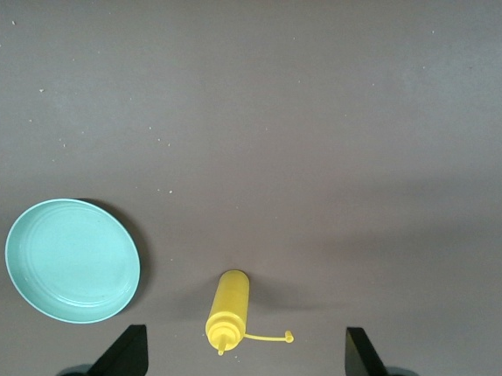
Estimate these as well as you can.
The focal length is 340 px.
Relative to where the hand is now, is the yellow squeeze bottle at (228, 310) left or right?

left

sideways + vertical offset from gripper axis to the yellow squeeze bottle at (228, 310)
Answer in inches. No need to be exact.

left by 1 and down by 3

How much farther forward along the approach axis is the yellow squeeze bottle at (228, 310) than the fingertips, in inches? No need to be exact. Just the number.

9

